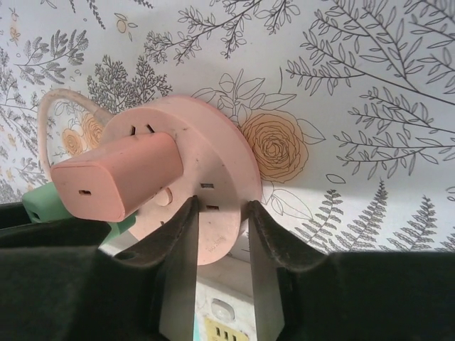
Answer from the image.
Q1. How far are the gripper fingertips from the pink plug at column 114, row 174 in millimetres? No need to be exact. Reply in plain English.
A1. The pink plug at column 114, row 174 lies roughly 62 millimeters from the fingertips.

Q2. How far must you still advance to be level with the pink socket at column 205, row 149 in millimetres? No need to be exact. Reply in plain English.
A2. The approach-axis offset between the TCP and the pink socket at column 205, row 149 is 11 millimeters.

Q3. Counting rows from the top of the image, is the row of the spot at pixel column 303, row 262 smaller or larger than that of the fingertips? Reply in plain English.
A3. The row number is larger for the spot at pixel column 303, row 262.

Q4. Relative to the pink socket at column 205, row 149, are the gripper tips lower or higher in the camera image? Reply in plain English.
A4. The gripper tips are lower in the camera image.

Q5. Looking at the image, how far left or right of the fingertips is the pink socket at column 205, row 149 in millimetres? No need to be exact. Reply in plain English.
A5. Measured sideways from the fingers, the position of the pink socket at column 205, row 149 is 9 millimeters to the left.

